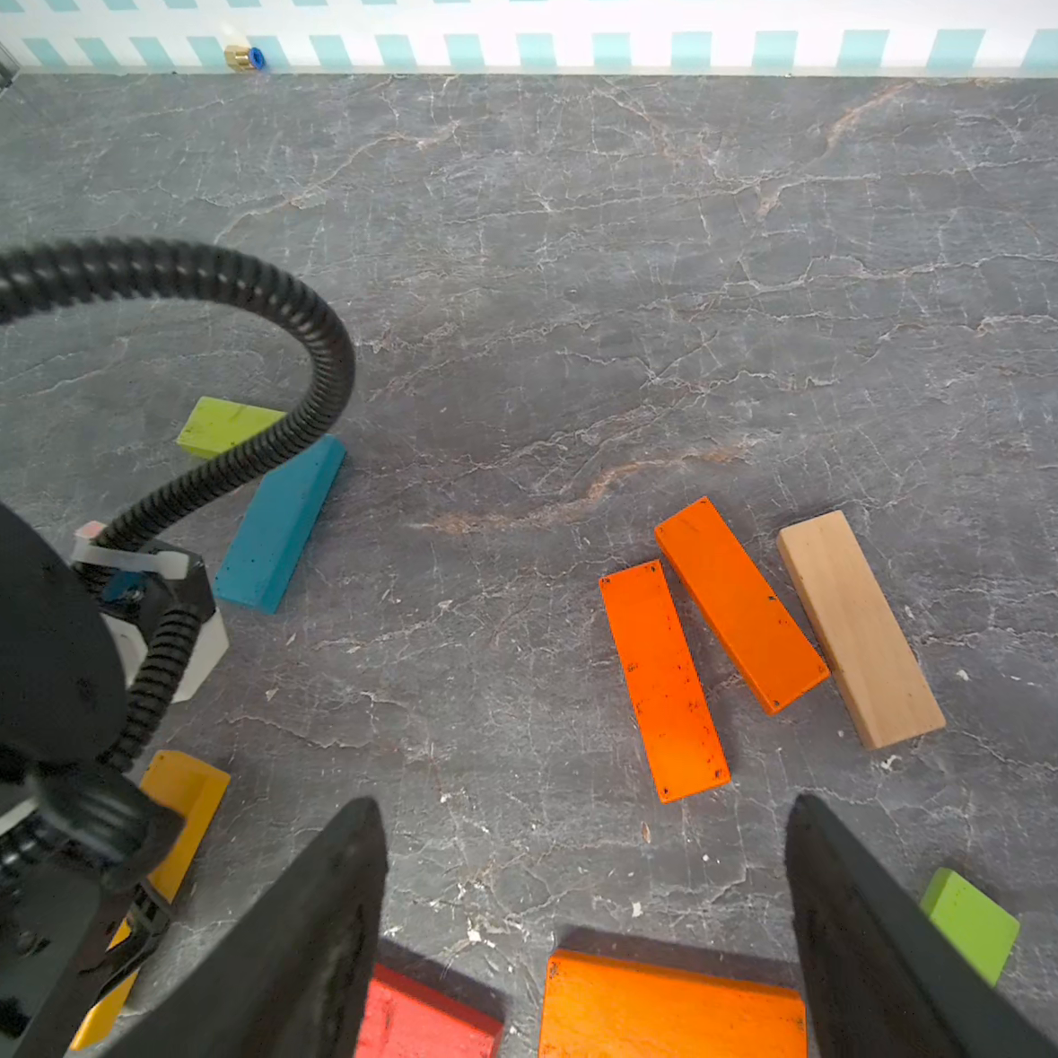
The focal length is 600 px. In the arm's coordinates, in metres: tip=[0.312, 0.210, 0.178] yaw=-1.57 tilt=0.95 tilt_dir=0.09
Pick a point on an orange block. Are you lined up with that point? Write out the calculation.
Orange block: pixel (670, 1006)
Going straight down, the gripper lands at: (642, 845)
Gap right in the image ≈ 0.009 m
Gap up in the image ≈ -0.046 m
Image right, in the arm's axes = (cos(yaw), sin(yaw)) = (cos(-1.57), sin(-1.57)) = (0.001, -1.000)
Image up, in the arm's axes = (-sin(yaw), cos(yaw)) = (1.000, 0.001)
Move = gap right × image right + gap up × image up = 0.009 × (0.001, -1.000) + (-0.046) × (1.000, 0.001) = (-0.046, -0.009) m
Target = tip + move = (0.312, 0.210) + (-0.046, -0.009) = (0.266, 0.201) m
Distance to move = √((-0.046)² + (-0.009)²) = 0.047 m
Lined up (within 0.02 m)? 0.047 ≥ 0.02, so no
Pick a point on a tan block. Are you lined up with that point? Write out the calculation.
Tan block: pixel (857, 629)
Going straight down, the gripper lands at: (642, 845)
Gap right in the image ≈ 0.093 m
Gap up in the image ≈ 0.075 m
Image right, in the arm's axes = (cos(yaw), sin(yaw)) = (cos(-1.57), sin(-1.57)) = (0.001, -1.000)
Image up, in the arm's axes = (-sin(yaw), cos(yaw)) = (1.000, 0.001)
Move = gap right × image right + gap up × image up = 0.093 × (0.001, -1.000) + 0.075 × (1.000, 0.001) = (0.075, -0.093) m
Target = tip + move = (0.312, 0.210) + (0.075, -0.093) = (0.387, 0.117) m
Distance to move = √(0.075² + (-0.093)²) = 0.119 m
Lined up (within 0.02 m)? 0.119 ≥ 0.02, so no
